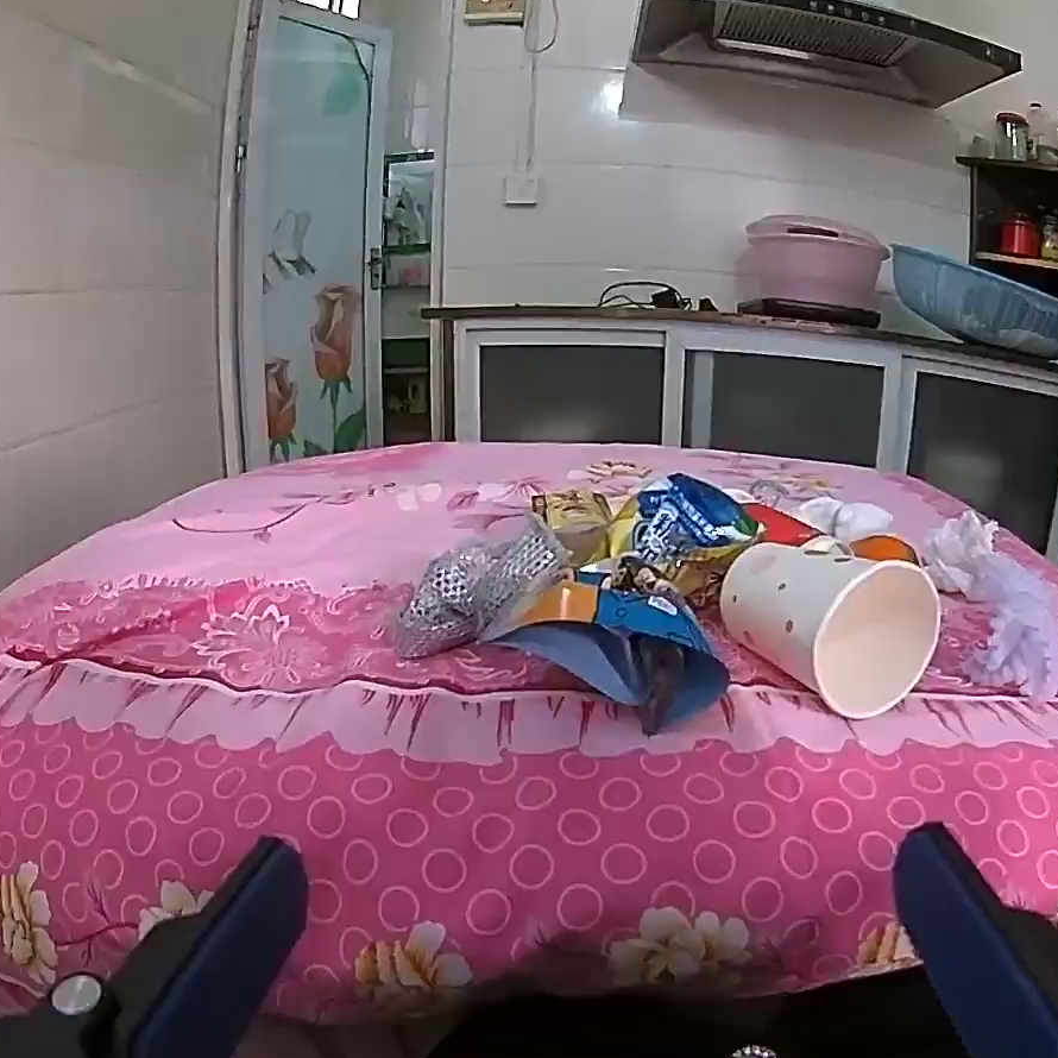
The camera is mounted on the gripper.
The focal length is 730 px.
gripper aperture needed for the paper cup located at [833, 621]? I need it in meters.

0.058 m

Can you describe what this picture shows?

A gripper faces a table with a pink floral cloth, where crumpled wrappers, a tipped-over cup and other litter lie, in a tiled kitchen with a range hood, cabinets and a rose-decorated door.

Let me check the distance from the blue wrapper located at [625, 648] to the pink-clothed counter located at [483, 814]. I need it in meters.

0.080 m

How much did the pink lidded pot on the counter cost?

Can't tell from the photo.

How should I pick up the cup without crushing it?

Grip its sides gently.

